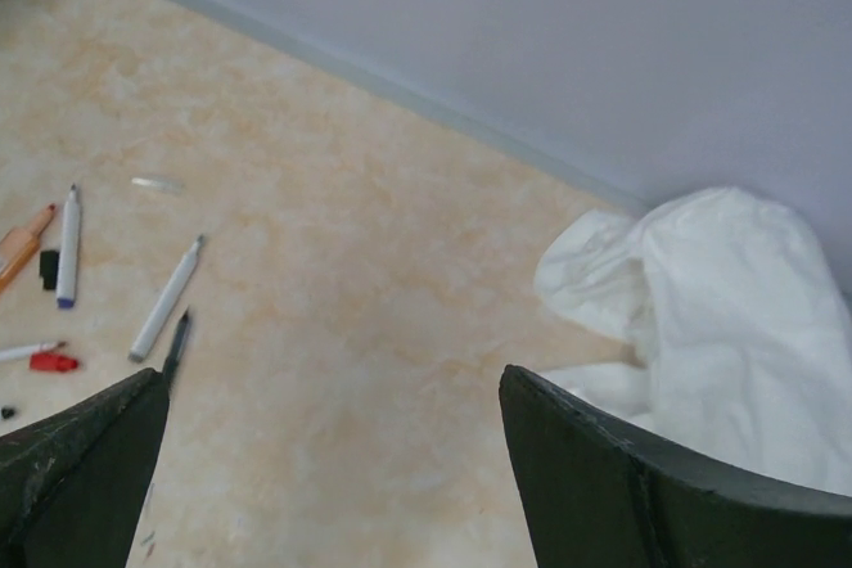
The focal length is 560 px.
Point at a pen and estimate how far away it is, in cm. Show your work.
Position in the image: (168, 298)
Edge pixels: (134, 360), (202, 236)
Size in the image = √((202 - 134)² + (360 - 236)²) = 141 px
Physical size ≈ 11.0 cm
Depth = focal length · physical size / size in the image = 560 · 11.0 / 141 = 43.7 cm
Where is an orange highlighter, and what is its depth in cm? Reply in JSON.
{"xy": [21, 243], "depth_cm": 45.4}
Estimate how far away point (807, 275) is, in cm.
34.7
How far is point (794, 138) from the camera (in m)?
0.331
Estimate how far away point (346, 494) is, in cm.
37.9
